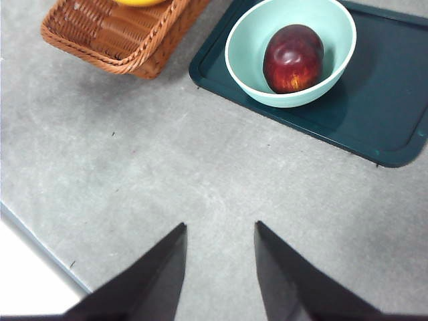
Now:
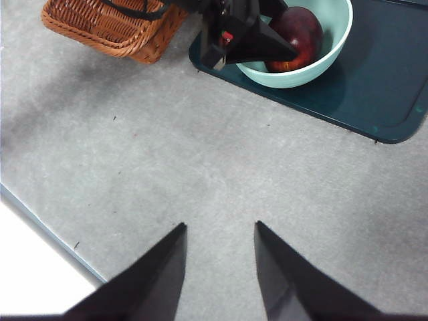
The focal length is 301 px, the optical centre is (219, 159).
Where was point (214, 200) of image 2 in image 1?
[212, 222]
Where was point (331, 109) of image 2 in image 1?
[332, 130]
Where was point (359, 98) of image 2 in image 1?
[360, 120]
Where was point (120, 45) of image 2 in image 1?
[120, 63]
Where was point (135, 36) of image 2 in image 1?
[135, 53]
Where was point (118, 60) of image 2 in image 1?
[117, 75]
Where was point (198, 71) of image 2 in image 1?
[198, 88]
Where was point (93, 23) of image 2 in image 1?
[93, 36]
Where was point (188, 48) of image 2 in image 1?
[188, 64]
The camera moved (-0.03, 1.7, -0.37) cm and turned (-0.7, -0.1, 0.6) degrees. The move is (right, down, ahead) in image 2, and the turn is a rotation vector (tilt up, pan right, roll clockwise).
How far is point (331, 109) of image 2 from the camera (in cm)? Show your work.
In image 1: (332, 130)
Lens distortion: small
Without the rotation = (332, 130) rotated by (0.7, 0.1, -0.6) degrees = (332, 125)
Shift in y = 125 - 109 = 16 px
Pixels from centre = 125 - 159 = -34 px
Depth = (focal length · move down - pixels from centre · move ahead) / shift = (301 · 1.7 - (-34) · (-0.37)) / 16 = (511.7 - 12.58) / 16 = 499.12 / 16 = 31.2 cm
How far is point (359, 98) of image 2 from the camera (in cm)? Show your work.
In image 1: (360, 120)
Lens distortion: small
Without the rotation = (360, 120) rotated by (0.7, 0.1, -0.6) degrees = (360, 115)
Shift in y = 115 - 98 = 17 px
Pixels from centre = 115 - 159 = -44 px
Depth = (focal length · move down - pixels from centre · move ahead) / shift = (301 · 1.7 - (-44) · (-0.37)) / 17 = (511.7 - 16.28) / 17 = 495.42 / 17 = 29.1 cm
